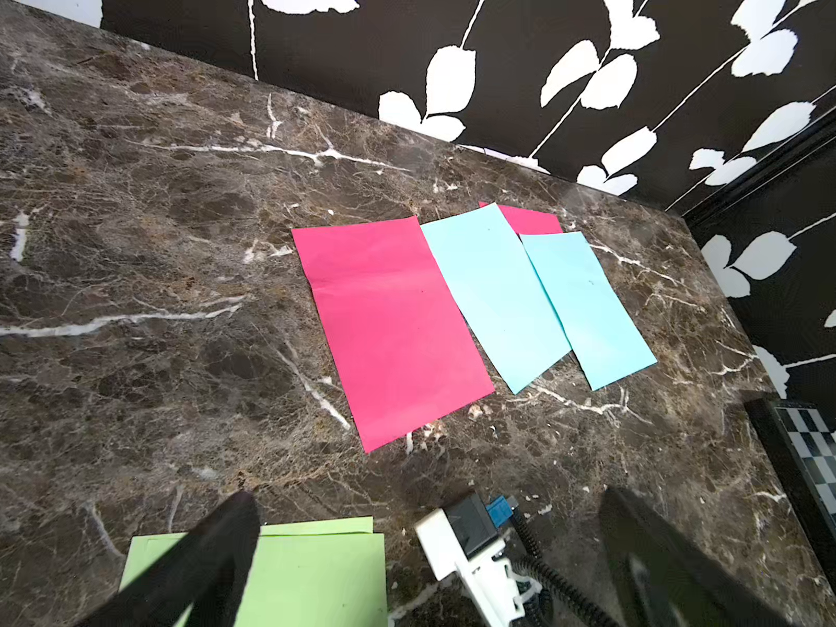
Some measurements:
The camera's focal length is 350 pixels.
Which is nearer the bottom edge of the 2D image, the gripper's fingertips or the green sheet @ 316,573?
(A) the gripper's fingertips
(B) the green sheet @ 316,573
B
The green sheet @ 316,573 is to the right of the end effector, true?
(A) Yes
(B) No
B
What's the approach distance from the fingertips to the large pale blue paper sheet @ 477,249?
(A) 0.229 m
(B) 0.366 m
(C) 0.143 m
B
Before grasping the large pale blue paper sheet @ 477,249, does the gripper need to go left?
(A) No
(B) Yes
A
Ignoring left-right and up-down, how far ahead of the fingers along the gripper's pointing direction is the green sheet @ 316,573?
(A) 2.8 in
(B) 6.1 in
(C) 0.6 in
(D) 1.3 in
A
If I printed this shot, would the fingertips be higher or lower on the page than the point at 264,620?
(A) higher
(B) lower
A
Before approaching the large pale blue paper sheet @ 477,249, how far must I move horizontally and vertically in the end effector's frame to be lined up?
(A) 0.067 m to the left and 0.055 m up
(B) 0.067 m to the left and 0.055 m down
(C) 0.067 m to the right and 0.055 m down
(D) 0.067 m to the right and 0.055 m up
C
